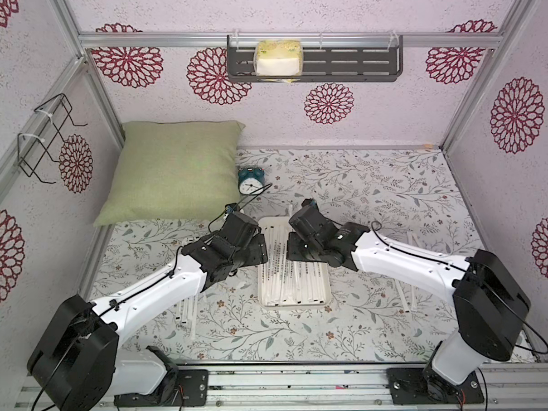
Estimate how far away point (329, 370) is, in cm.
78.8
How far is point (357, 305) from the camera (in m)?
0.877
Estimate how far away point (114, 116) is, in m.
1.144
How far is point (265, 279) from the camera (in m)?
0.914
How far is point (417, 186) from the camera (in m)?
1.131
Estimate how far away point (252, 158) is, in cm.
121.6
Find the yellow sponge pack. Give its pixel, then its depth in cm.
(273, 59), 92.1 cm
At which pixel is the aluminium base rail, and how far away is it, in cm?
(511, 386), 77.4 cm
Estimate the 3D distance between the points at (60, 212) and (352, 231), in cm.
77.9
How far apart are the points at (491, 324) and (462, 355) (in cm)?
16.5
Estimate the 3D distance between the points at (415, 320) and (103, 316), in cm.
73.9
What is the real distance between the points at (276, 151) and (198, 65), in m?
0.398
